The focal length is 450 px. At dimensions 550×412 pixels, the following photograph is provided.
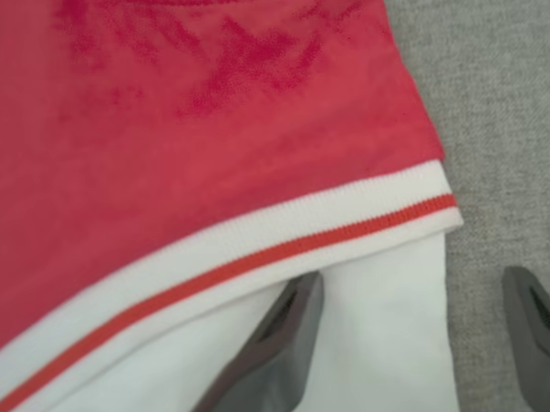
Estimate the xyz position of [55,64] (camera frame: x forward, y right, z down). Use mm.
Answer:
(137, -55, -36)

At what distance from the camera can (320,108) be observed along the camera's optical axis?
111 mm

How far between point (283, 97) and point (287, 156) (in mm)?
15

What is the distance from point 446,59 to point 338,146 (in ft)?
0.130

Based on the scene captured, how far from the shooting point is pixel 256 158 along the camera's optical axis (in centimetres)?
11.3

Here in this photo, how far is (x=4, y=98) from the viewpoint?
0.139 meters

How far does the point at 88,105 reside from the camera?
0.131 m

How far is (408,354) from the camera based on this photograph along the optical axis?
9.6 centimetres

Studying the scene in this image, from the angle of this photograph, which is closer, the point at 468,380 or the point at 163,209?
the point at 468,380

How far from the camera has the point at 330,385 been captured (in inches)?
3.90

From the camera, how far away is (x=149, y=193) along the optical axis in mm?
118

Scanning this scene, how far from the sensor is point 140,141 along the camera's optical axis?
12.4cm

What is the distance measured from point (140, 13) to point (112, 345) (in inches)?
3.28

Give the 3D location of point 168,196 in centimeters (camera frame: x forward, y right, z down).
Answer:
(11.7, -2.4, -0.2)

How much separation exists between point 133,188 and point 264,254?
0.038 metres

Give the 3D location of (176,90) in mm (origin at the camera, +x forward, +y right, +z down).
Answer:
(124, -23, -28)

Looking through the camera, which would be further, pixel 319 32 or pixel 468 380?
pixel 319 32

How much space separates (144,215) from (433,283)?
70 mm

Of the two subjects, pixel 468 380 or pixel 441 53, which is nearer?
pixel 468 380

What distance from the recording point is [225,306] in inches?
4.20

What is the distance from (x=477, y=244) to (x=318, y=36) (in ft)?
0.214
